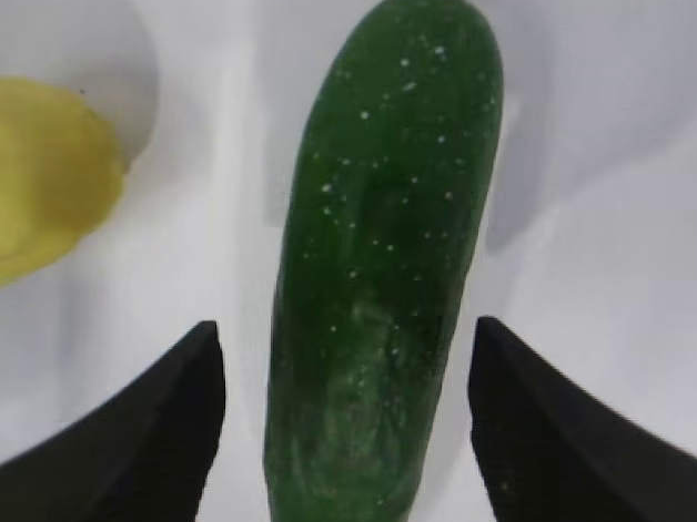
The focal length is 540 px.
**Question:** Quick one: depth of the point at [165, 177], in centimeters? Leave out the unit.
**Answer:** 15.3

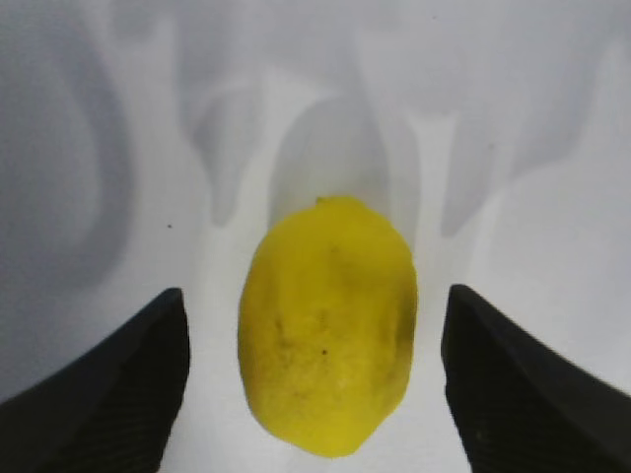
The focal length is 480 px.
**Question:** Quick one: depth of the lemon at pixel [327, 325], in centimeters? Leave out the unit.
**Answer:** 10.7

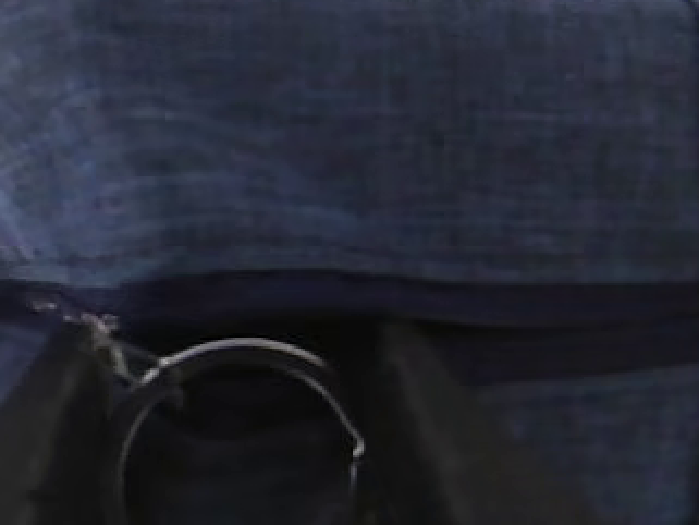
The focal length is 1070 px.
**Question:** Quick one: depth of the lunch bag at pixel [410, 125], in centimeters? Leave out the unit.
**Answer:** 13.2

